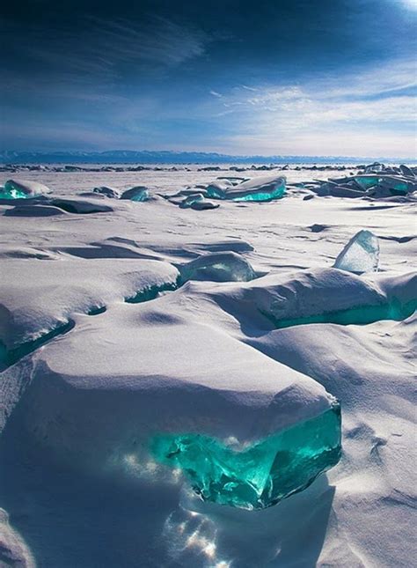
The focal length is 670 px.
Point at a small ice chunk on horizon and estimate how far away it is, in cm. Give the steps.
Pixel: (360, 254)
Edge pixels: (340, 269), (376, 238)
Apparent span = √((376 - 340)² + (269 - 238)²) = 48 px
Real span ≈ 33.9 cm
Depth = focal length · real span / apparent span = 670 · 33.9 / 48 = 473.2 cm
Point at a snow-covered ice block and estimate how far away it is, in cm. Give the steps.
Pixel: (178, 406)
Edge pixels: (17, 372), (339, 446)
Apparent span = √((339 - 17)² + (446 - 372)²) = 330 px
Real span ≈ 116.2 cm
Depth = focal length · real span / apparent span = 670 · 116.2 / 330 = 235.9 cm
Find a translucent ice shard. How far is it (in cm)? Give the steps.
Pixel: (255, 462)
Edge pixels: (157, 459), (340, 450)
Apparent span = √((340 - 157)² + (459 - 450)²) = 183 px
Real span ≈ 61.9 cm
Depth = focal length · real span / apparent span = 670 · 61.9 / 183 = 226.6 cm
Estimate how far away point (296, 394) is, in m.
2.296
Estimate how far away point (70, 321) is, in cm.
321.5
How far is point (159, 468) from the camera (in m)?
2.341
